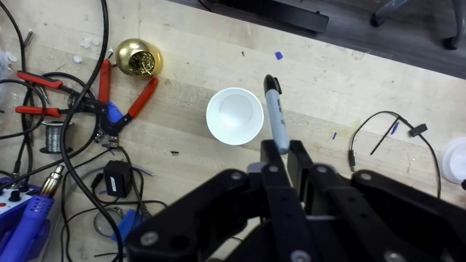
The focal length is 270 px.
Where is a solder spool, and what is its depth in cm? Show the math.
Position in the image: (54, 126)
Edge pixels: (50, 153), (52, 121)
Size in pixels = √((52 - 50)² + (153 - 121)²) = 32 px
Real size ≈ 6.1 cm
Depth = focal length · real size / size in pixels = 270 · 6.1 / 32 = 51.5 cm
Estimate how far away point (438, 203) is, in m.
0.103
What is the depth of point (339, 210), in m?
0.093
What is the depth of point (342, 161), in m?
0.521
